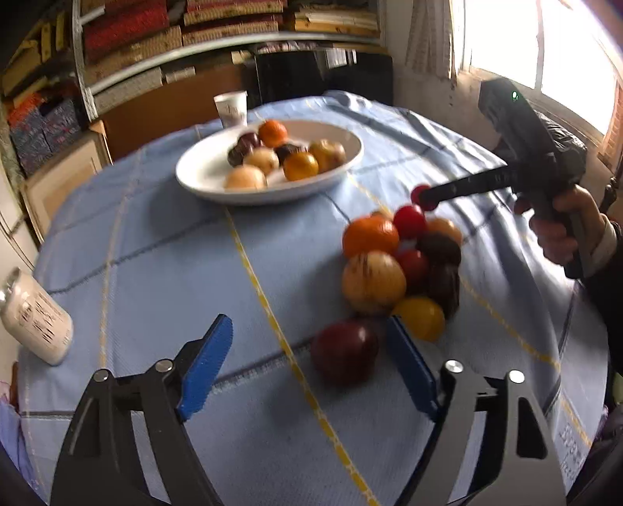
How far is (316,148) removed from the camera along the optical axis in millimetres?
260

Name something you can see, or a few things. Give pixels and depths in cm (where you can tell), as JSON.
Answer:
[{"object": "pale can", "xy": [36, 322]}, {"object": "table", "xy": [156, 272], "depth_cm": 19.7}, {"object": "white paper cup", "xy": [232, 109], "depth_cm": 40.8}, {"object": "smooth white oval dish", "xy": [202, 176], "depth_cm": 29.3}, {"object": "dark red plum", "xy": [344, 350], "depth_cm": 12.1}]

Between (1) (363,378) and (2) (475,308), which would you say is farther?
(2) (475,308)

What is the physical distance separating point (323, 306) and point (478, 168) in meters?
0.379

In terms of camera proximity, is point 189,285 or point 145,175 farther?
point 145,175

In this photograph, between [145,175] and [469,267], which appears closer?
[469,267]

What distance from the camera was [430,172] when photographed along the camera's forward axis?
30.9 centimetres

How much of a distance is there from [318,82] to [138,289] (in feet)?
4.565

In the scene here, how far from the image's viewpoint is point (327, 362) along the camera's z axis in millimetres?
123

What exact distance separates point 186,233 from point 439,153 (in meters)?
0.393

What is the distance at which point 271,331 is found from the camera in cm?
16.0

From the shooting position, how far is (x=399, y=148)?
0.366 metres

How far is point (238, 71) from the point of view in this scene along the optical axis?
3.102 feet

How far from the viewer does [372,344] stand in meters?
0.121

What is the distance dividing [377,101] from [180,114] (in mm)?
1246

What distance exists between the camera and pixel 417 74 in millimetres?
1146

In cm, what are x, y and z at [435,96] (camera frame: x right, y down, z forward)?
(85.1, -106.4, 116.4)

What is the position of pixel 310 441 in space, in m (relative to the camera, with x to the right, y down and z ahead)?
(0.001, 0.107, 0.108)
